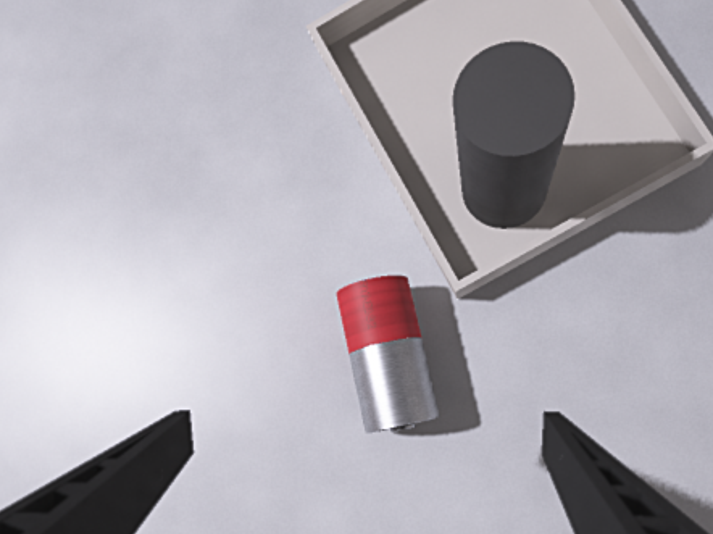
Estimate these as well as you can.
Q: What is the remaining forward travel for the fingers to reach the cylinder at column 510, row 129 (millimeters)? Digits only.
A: 47
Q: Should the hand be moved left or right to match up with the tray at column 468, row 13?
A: right
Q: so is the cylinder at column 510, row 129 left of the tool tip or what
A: no
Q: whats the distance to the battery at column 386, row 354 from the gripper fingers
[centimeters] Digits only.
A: 7.5
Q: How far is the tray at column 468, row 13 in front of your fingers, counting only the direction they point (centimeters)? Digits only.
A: 13.7
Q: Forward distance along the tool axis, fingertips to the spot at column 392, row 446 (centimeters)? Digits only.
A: 8.8
